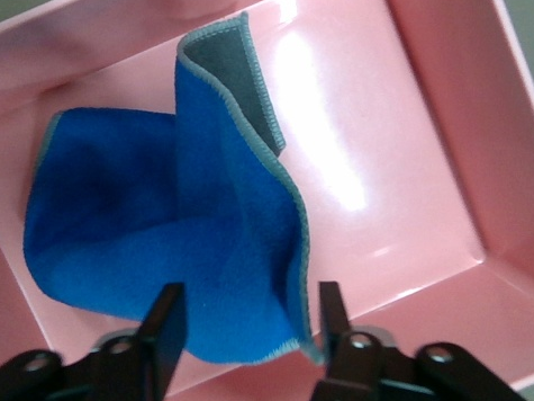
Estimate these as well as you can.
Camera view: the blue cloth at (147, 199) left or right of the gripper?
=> left
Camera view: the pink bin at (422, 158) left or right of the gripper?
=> right
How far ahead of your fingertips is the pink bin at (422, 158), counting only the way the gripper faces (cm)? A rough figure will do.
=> 13 centimeters
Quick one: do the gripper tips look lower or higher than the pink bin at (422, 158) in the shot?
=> lower
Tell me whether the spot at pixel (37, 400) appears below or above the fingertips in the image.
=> below
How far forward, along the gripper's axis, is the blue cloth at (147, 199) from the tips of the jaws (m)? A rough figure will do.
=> 0.11 meters
